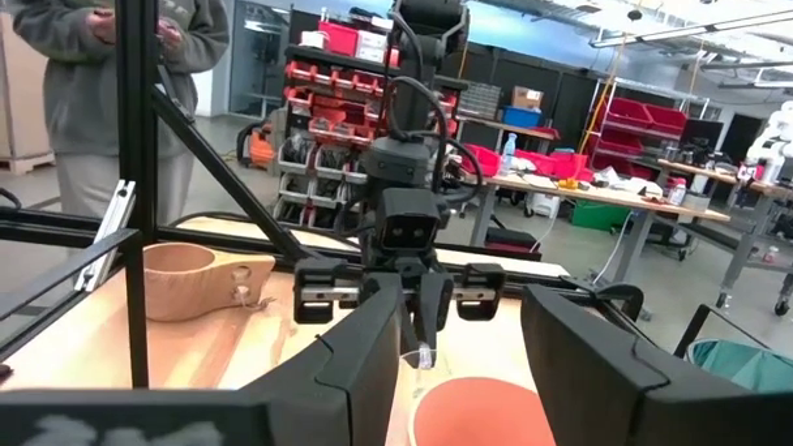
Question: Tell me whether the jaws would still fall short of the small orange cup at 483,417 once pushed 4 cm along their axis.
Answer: Yep.

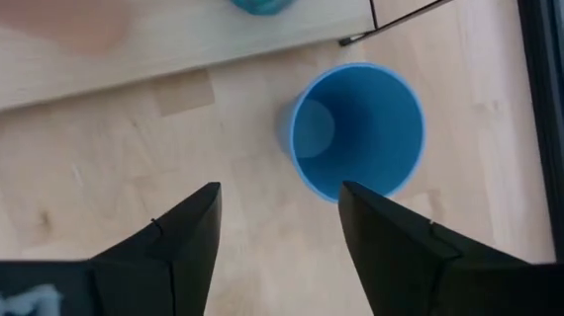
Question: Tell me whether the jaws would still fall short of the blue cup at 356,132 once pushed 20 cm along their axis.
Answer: Nope.

